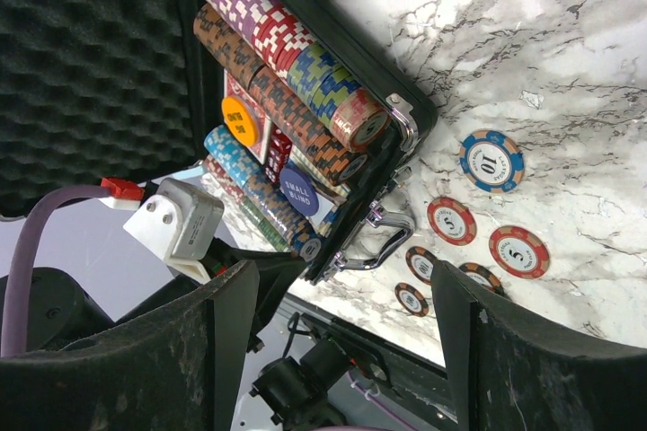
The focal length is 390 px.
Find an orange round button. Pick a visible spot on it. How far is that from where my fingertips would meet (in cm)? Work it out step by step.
Where the fingertips would meet: pixel (346, 267), depth ≈ 14.9 cm
Orange round button: pixel (237, 114), depth ≈ 35.2 cm
Forward = object depth - fingertip depth = 35.2 - 14.9 = 20.3 cm
Right of the fingertips ≈ -10.5 cm
Down from the fingertips ≈ -11.2 cm
Straight-line distance = √(forward² + right² + down²) = √(20.3² + (-10.5)² + (-11.2)²) = 25.5 cm
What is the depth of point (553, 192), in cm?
21.1
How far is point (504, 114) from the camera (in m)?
0.207
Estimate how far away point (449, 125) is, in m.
0.237
